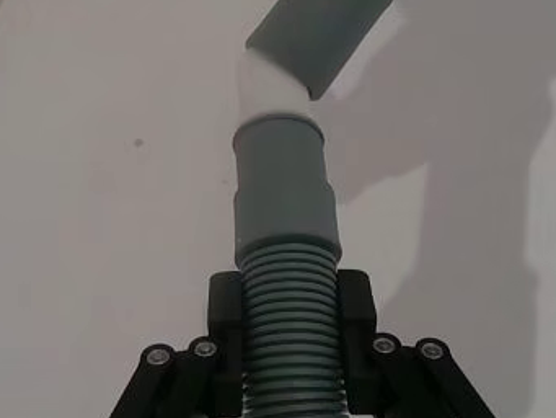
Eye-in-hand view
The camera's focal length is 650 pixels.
distance from pixel (498,146) to pixel (18,252)?
[1] 48.4 centimetres
[2] 24.1 centimetres
2
distance from pixel (533,391) to pixel (503,26)?
[1] 39.8 centimetres
[2] 15.0 centimetres
[3] 9.2 centimetres
[4] 24.5 centimetres
2
distance from pixel (41,412) to pixel (271,211)?
[1] 19.1 centimetres
[2] 134.9 centimetres
[3] 70.3 centimetres
[4] 36.7 centimetres
1
